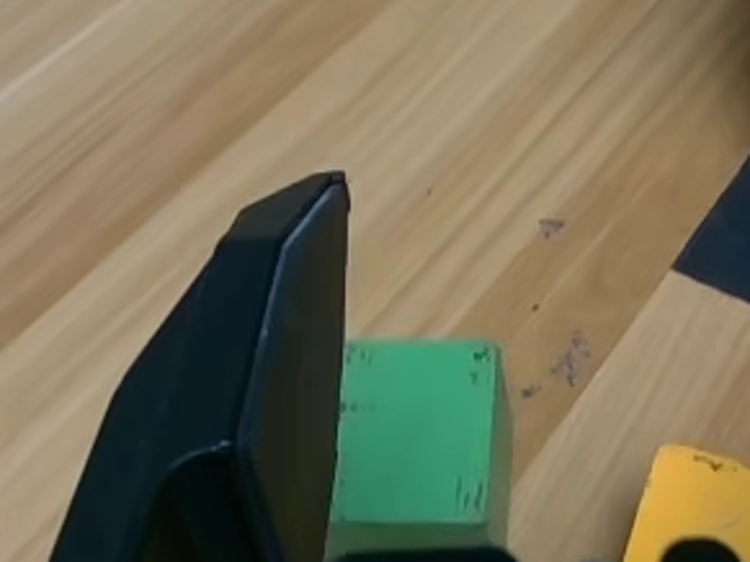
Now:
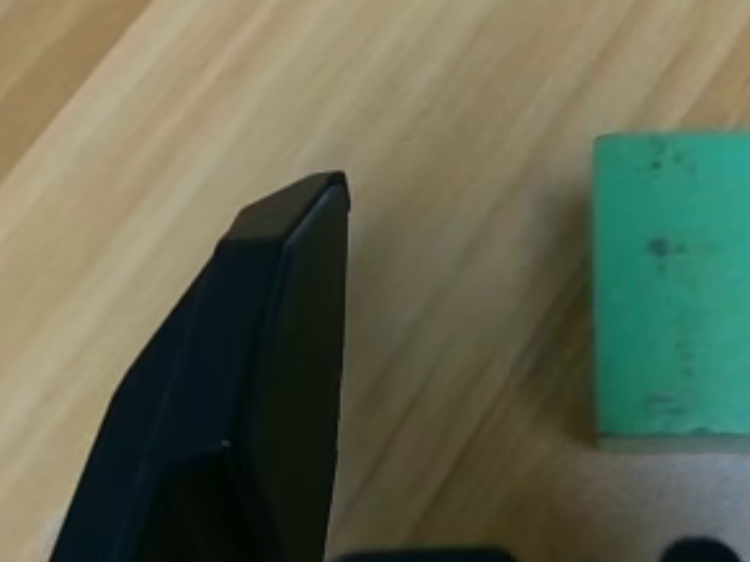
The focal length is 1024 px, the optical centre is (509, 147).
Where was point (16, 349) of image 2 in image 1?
out of view
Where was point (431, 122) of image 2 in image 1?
hidden
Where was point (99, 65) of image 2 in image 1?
[36, 318]
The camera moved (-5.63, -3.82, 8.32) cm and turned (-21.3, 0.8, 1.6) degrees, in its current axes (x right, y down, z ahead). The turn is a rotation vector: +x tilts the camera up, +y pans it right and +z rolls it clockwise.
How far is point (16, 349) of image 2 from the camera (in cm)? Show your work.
Same point in image 1: out of view, so can't triangulate
Depth ≈ 17.6 cm
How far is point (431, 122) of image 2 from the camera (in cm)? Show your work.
Same point in image 1: hidden, so can't triangulate
Depth ≈ 18.5 cm
